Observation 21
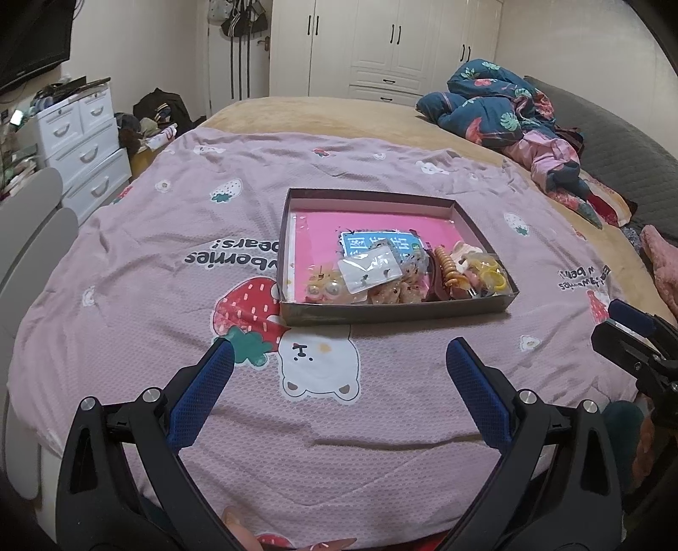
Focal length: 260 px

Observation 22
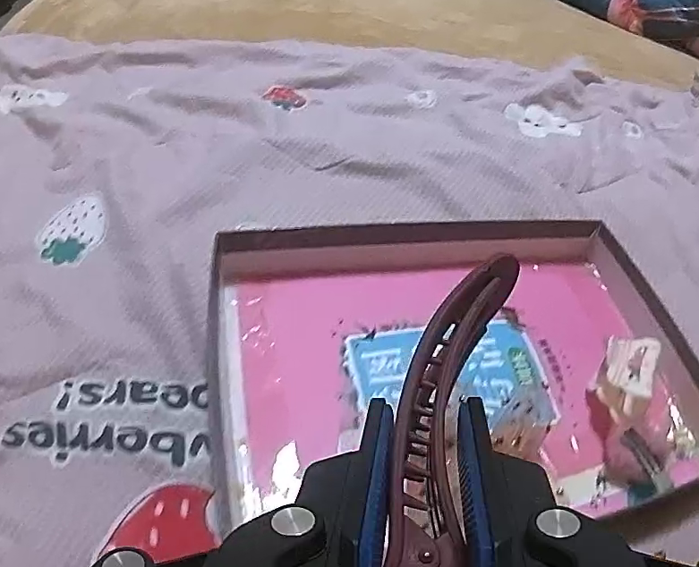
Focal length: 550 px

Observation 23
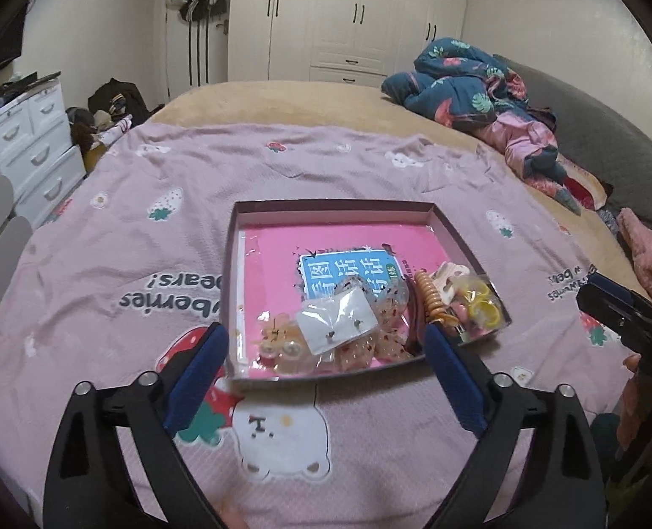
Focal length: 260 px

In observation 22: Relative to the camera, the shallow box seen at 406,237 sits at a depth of 392 mm.
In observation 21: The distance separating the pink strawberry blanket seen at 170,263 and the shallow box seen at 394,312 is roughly 292 mm.
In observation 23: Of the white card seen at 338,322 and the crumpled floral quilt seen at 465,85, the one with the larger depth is the crumpled floral quilt.
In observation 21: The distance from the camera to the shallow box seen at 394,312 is 264 mm.
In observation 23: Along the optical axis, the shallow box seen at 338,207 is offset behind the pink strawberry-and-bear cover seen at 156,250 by 79 mm.
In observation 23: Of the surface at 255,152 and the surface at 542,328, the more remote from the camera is the surface at 255,152.
